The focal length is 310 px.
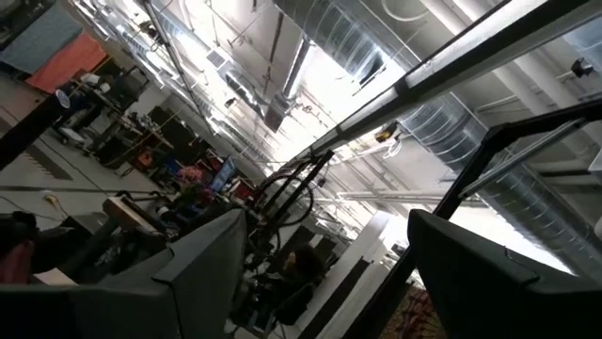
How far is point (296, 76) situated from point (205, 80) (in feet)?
7.348

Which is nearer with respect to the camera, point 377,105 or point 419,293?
point 377,105

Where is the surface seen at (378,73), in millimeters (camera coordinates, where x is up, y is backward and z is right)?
(804, -2492, 620)

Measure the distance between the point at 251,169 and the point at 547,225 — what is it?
4.328 meters

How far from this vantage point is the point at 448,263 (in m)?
0.082

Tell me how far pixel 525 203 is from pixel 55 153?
5.508 metres

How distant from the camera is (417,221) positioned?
9.9 cm

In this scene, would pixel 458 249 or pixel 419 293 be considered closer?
pixel 458 249

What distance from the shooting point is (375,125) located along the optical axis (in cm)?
241.6

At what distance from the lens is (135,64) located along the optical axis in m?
5.181

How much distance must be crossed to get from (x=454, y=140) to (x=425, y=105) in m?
0.389

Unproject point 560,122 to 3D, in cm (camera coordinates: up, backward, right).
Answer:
(11.1, -68.1, 58.2)

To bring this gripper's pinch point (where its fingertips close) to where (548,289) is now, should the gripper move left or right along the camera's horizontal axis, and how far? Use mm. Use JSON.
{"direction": "right", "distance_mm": 36}

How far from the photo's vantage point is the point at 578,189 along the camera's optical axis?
2.513 metres

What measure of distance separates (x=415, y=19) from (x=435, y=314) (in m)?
2.514

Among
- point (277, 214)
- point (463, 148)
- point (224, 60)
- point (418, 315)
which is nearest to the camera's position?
point (277, 214)

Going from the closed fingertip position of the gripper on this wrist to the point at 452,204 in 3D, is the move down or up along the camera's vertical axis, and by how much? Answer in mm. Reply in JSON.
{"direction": "down", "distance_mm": 69}

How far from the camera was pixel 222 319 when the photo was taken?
8.3 cm

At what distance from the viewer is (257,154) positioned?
560.1 centimetres

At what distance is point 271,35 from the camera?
396.1cm

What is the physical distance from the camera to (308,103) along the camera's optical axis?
4617 mm

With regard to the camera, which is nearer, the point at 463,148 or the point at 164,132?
the point at 463,148

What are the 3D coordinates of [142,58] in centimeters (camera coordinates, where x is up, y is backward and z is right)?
(192.8, -515.2, -273.7)

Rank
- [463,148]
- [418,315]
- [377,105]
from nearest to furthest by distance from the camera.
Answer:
[377,105]
[463,148]
[418,315]

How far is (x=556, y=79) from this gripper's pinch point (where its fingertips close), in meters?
2.270

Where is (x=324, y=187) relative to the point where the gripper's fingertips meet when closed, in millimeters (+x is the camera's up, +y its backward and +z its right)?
(-274, -5559, 381)

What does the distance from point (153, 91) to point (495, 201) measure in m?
5.315
